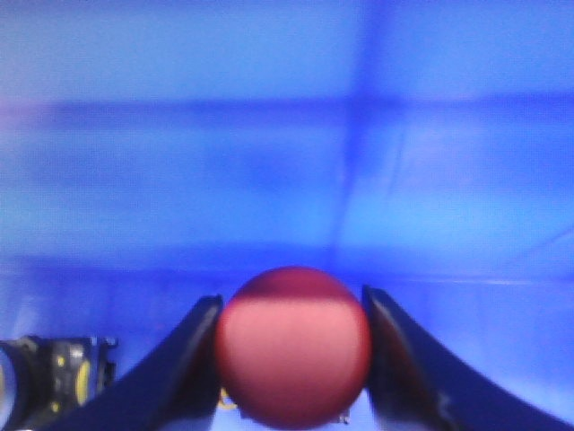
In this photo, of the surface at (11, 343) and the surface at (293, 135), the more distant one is the surface at (11, 343).
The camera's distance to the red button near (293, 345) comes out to 10 centimeters.
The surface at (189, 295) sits 17 centimeters from the camera.
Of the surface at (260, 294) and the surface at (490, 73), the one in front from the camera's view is the surface at (490, 73).
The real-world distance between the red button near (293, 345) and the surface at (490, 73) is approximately 7 centimeters.
